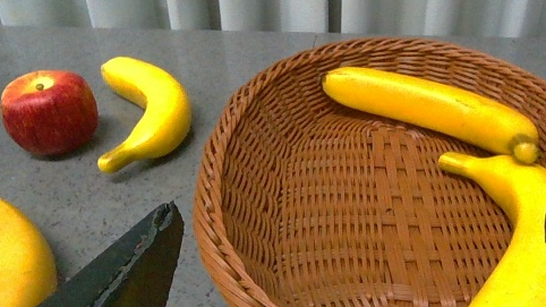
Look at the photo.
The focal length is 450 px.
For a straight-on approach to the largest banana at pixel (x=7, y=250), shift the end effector 174 mm left and 118 mm down.
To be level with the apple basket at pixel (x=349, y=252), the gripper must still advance 122 mm.
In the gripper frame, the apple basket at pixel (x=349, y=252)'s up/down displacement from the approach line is 147 mm down.
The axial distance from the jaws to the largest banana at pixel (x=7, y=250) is 95 mm.
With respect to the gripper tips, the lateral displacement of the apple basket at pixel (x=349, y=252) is 14 mm right.
